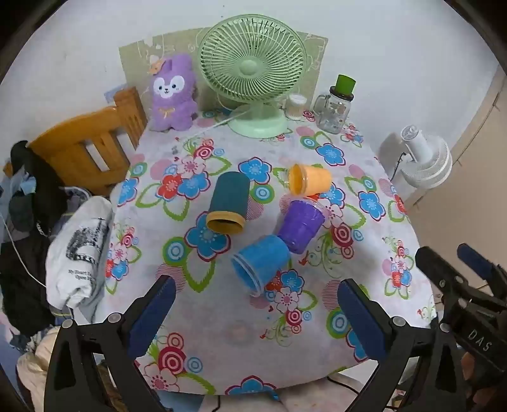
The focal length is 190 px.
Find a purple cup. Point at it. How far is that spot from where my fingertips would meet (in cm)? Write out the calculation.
Where the fingertips would meet: pixel (254, 271), depth ≈ 13.1 cm
Purple cup: pixel (303, 219), depth ≈ 30.6 cm
Ahead = object depth - fingertip depth = 30.6 - 13.1 = 17.5 cm
Right of the fingertips ≈ 7.8 cm
Down from the fingertips ≈ -3.7 cm
Distance = √(ahead² + right² + down²) = √(17.5² + 7.8² + (-3.7)²) = 19.5 cm
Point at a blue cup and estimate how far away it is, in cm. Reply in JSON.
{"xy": [256, 263], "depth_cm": 26.2}
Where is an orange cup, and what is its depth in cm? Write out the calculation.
Position in the image: (307, 181)
Edges: (308, 195), (310, 165)
Span in pixels = √((310 - 308)² + (195 - 165)²) = 30 px
Physical span ≈ 5.8 cm
Depth = focal length × physical span / span in pixels = 190 × 5.8 / 30 = 36.7 cm
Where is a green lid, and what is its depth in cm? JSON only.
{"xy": [345, 85], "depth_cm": 38.8}
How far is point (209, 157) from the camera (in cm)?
44.1
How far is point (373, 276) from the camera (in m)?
0.324
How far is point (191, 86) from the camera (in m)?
0.411
